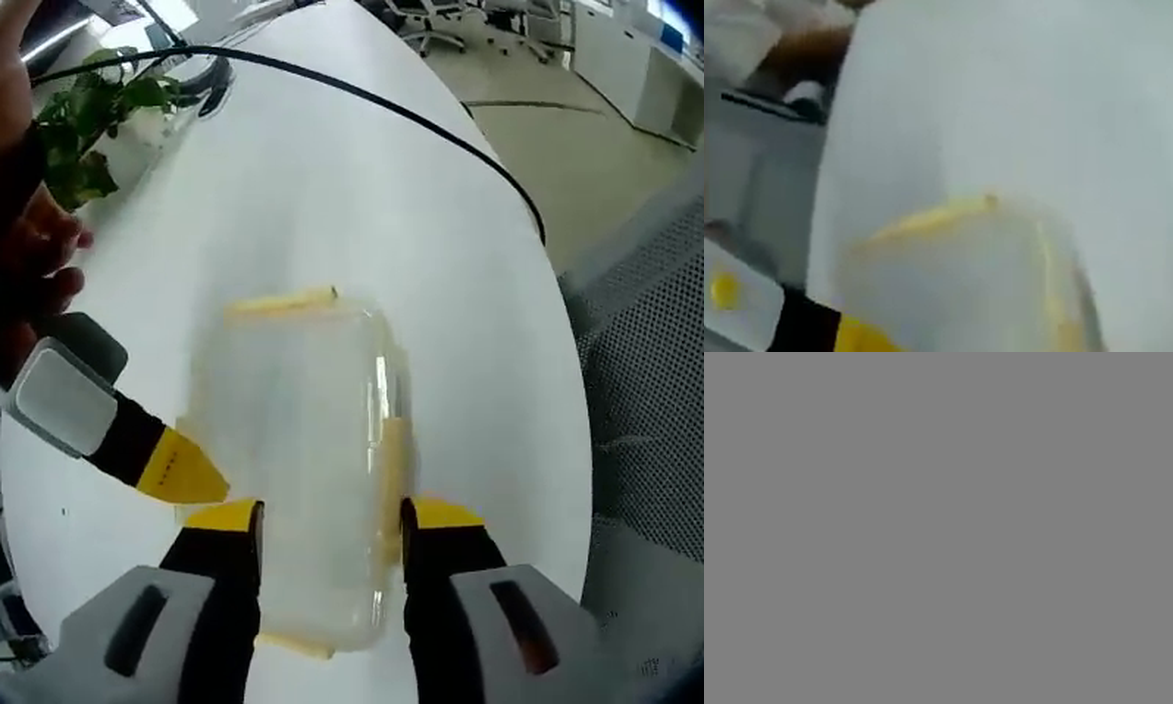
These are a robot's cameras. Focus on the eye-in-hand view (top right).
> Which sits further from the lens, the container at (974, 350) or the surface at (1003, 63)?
surface at (1003, 63)
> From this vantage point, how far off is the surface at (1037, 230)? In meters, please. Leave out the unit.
0.221
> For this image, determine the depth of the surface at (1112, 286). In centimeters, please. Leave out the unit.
18.0
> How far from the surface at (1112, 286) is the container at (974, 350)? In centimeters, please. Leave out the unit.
9.1
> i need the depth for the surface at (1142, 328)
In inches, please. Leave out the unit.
6.3
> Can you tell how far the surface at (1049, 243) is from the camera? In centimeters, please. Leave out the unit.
21.3
